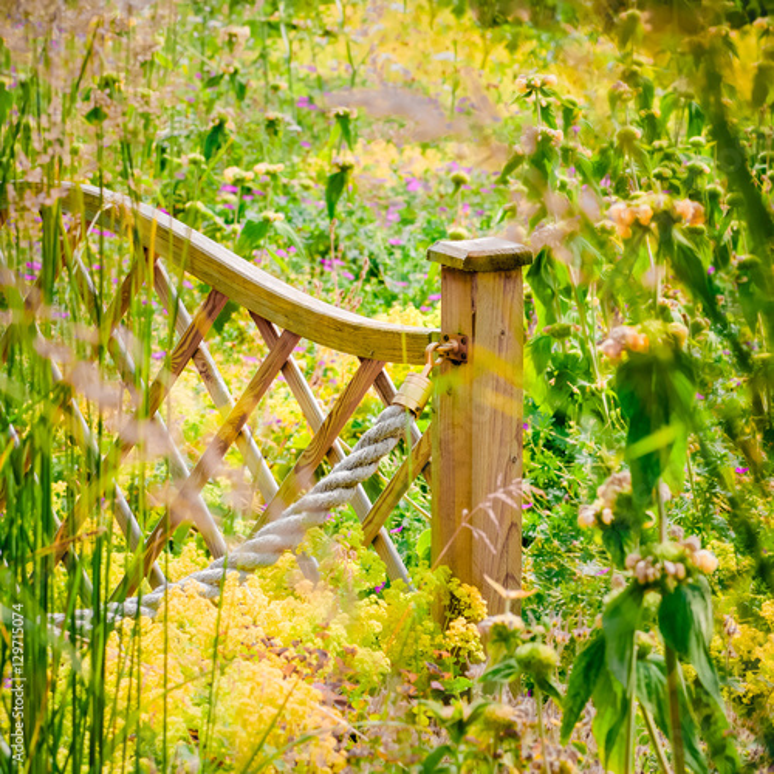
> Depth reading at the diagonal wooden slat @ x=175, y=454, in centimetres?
184 cm
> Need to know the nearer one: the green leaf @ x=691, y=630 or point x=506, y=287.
the green leaf @ x=691, y=630
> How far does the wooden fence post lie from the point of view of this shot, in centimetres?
151 cm
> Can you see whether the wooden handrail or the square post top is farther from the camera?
the wooden handrail
